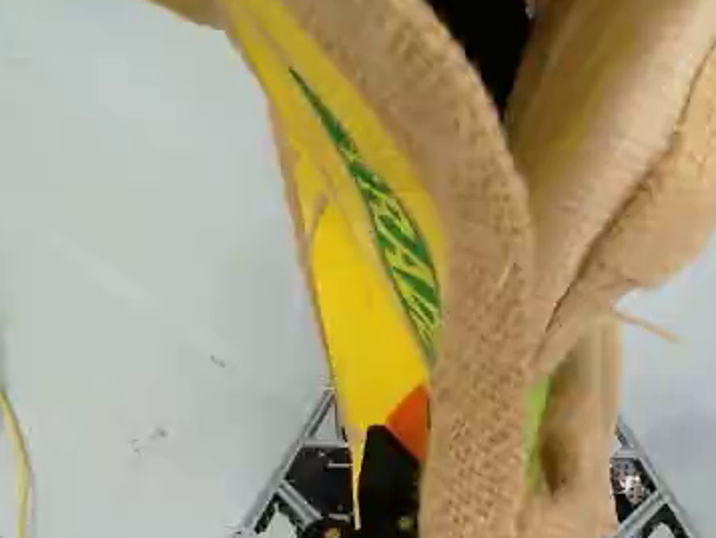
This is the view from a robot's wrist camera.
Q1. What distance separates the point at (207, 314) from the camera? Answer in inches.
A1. 42.5 in, roughly.

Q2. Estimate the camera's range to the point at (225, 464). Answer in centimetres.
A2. 114.3 cm.

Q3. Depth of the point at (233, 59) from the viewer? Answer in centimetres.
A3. That's 96.4 cm.

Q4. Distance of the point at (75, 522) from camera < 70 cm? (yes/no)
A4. no

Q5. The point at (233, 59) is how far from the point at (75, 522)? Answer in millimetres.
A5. Around 1164 mm, point to point.

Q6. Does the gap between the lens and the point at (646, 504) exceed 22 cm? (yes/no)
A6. yes

